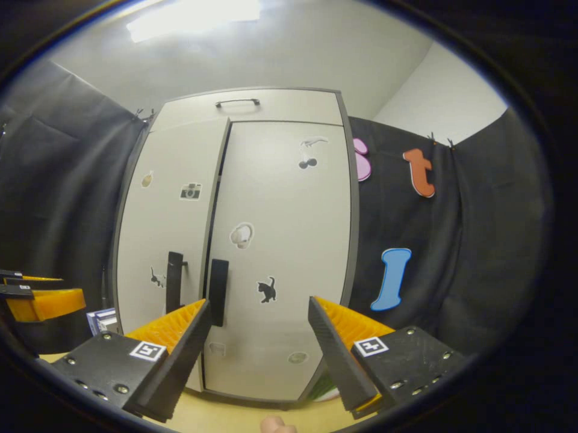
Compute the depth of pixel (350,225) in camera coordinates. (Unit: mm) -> About 350mm.
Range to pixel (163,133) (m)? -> Depth: 0.372m.
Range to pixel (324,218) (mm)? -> Maybe 351mm.
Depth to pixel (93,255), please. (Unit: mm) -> Maybe 432mm.
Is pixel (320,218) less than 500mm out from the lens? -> yes
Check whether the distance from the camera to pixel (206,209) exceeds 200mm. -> yes
